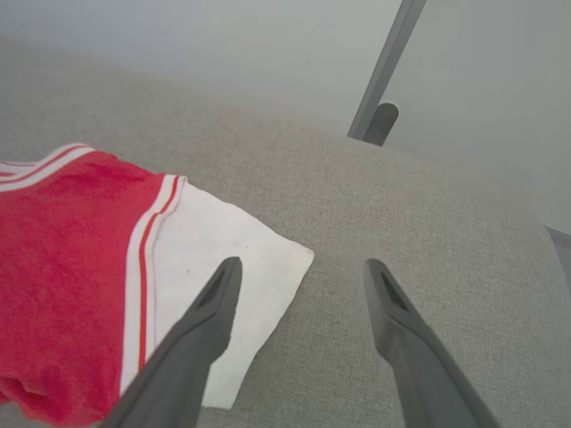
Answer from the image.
depth from camera for the spot at pixel 83,11
(in inches)
19.9
Give the pixel coordinates of a grey metal post.
392,50
Camera-to-spot at pixel 156,160 range in inches?
10.6
